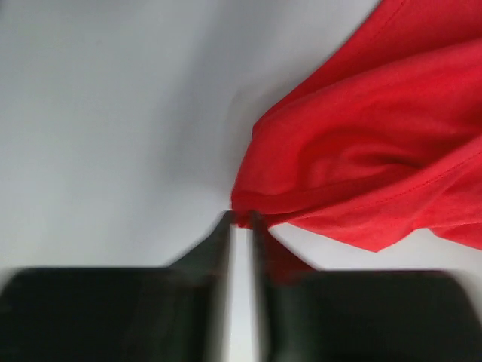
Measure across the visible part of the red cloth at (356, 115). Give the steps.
Actual size ≈ 11.2 cm
Edges: (356, 32), (356, 246)
Size in the image = 246 − 32 = 214 px
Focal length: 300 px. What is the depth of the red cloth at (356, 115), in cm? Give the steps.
Distance = focal length × actual size ÷ size in the image = 300 × 11.2 ÷ 214 = 15.7 cm
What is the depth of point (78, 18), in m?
0.14
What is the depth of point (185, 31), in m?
0.14
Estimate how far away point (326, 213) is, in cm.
15.4
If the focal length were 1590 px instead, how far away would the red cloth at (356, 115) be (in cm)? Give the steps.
Distance = focal length × actual size ÷ size in the image = 1590 × 11.2 ÷ 214 = 83.2 cm
